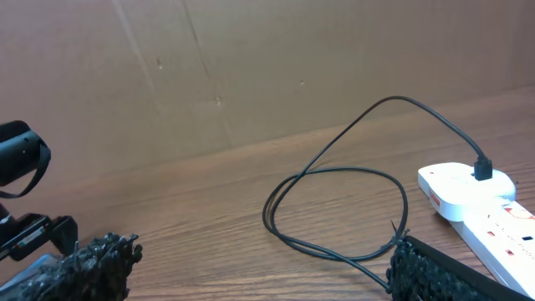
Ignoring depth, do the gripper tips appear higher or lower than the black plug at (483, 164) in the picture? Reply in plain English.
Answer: The gripper tips are lower in the picture.
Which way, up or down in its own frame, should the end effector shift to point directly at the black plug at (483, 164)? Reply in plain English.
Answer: In the gripper's own frame, pointing straight at the black plug at (483, 164) requires the gripper to move down.
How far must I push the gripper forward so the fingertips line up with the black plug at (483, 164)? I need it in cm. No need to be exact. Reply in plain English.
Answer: Along where the gripper points, the separation between its tips and the black plug at (483, 164) is 16 cm.
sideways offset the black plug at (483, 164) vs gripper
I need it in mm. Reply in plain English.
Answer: Taken left-right from the claw, the black plug at (483, 164) is located 212 mm right.
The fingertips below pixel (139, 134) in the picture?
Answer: Yes.
